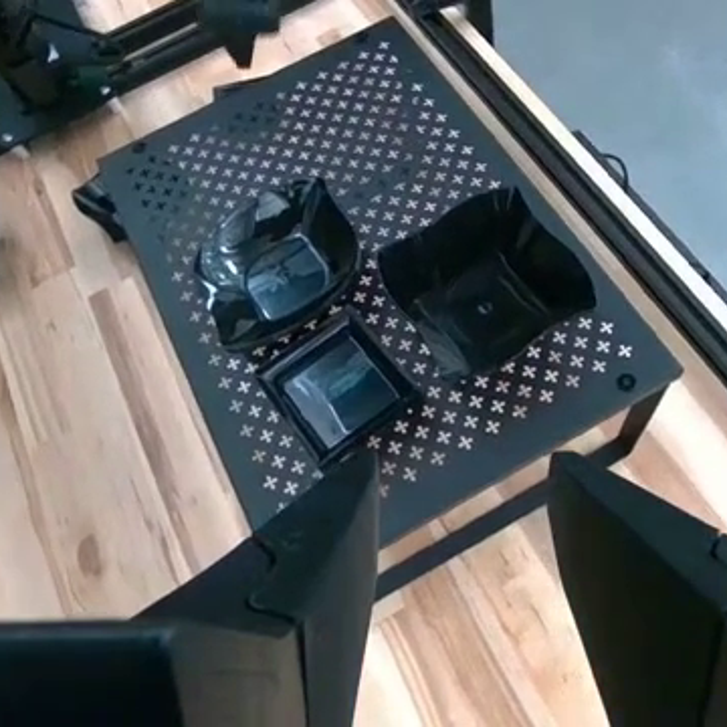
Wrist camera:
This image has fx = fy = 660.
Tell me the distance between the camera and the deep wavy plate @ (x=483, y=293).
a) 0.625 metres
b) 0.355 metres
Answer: b
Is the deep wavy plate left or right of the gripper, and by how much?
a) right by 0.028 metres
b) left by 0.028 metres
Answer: a
